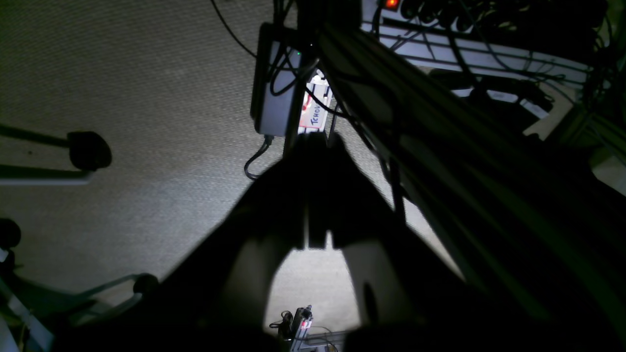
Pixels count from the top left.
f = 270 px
depth of the point at (572,61) (m): 0.58
the point at (200,37) z-depth (m): 0.58
the point at (107,164) distance from lens (m): 0.70
farther item, the point at (112,235) vs the point at (170,52): point at (112,235)
the point at (482,56) z distance from camera (m): 0.54
3D dist the point at (200,37) to the point at (572,61) (m): 0.82
distance from the point at (112,235) to the point at (482,56) (m): 1.11
